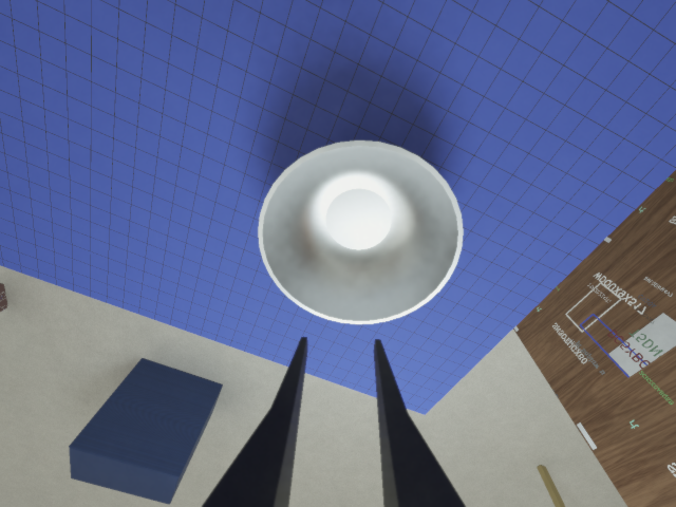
Query: How far is the bowl located at (360, 231) from me, looking through this camera?
Result: 24.7 centimeters
Query: How far is the point at (665, 148) from me, looking through this camera?
Result: 20.4 centimeters
Query: How far is the point at (481, 365) from me, looking through this camera?
Result: 129.1 centimeters
Query: How far is the point at (562, 99) from me, looking through this camera?
Result: 19.4 centimeters
Query: How far is the point at (645, 192) from me, looking through this camera?
Result: 21.9 centimeters
Query: How far is the point at (312, 359) from me, looking through this camera?
Result: 33.2 centimeters
Query: What is the direct line distance between the point at (98, 295) and the bowl located at (360, 231)?
Result: 28.6 centimeters
